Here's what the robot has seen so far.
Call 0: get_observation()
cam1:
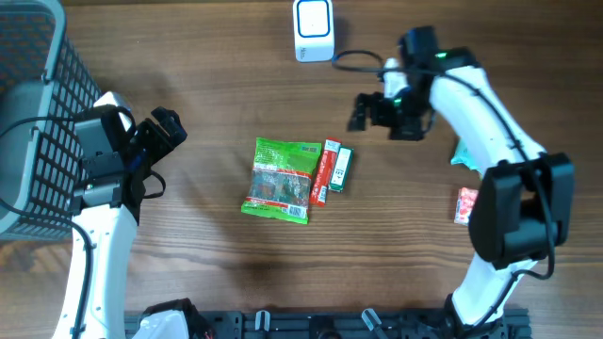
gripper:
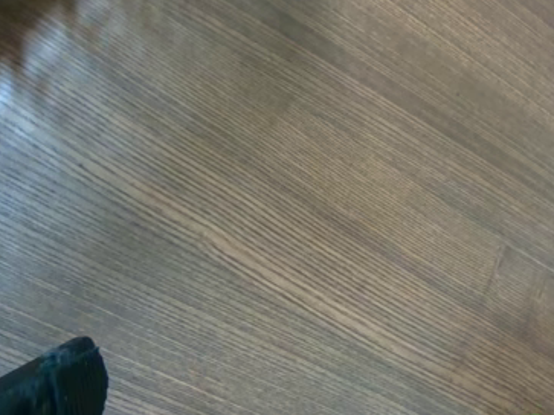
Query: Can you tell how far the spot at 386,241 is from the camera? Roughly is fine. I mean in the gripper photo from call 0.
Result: 28 cm
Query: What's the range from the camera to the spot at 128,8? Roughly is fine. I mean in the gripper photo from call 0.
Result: 27 cm
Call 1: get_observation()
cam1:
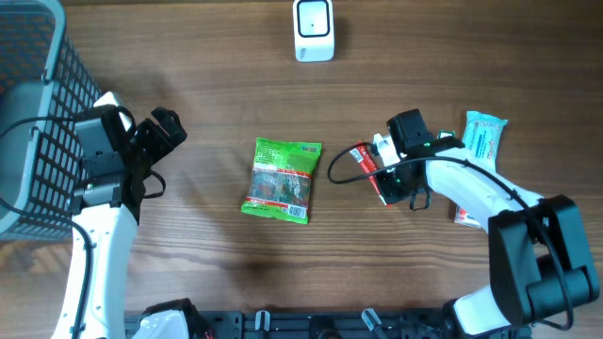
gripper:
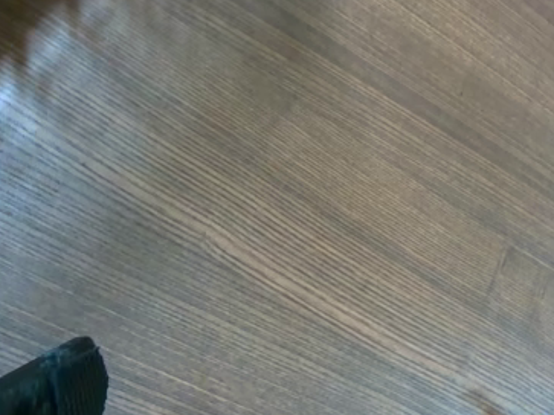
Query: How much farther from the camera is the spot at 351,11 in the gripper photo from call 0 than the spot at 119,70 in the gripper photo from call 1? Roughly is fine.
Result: 5 cm
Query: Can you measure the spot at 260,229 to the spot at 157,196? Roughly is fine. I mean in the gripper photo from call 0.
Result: 5 cm
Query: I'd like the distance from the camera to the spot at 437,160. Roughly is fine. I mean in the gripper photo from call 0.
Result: 30 cm
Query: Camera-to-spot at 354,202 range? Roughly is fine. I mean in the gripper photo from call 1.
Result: 28 cm
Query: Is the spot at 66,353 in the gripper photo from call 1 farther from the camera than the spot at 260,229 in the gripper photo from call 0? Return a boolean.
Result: false
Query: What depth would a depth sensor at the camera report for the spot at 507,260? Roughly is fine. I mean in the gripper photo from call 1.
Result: 30 cm
